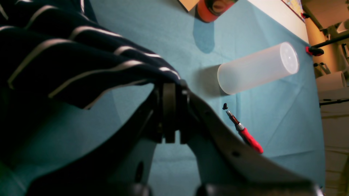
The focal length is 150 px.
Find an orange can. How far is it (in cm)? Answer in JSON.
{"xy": [212, 8], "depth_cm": 32.7}
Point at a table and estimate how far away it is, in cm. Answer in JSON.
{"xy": [272, 114], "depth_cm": 47.1}
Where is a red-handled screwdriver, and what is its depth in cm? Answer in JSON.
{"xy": [247, 134], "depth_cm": 37.0}
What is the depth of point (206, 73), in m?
0.346
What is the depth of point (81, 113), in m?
0.208
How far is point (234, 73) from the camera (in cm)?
32.1
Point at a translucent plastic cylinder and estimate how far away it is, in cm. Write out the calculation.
Location: (256, 67)
Edge pixels: (252, 54), (262, 84)
Apparent span = sqrt((262 - 252)^2 + (84 - 54)^2) = 32 px
Actual span: about 6.4 cm
Distance = focal length * actual span / apparent span = 150 * 6.4 / 32 = 30.0 cm
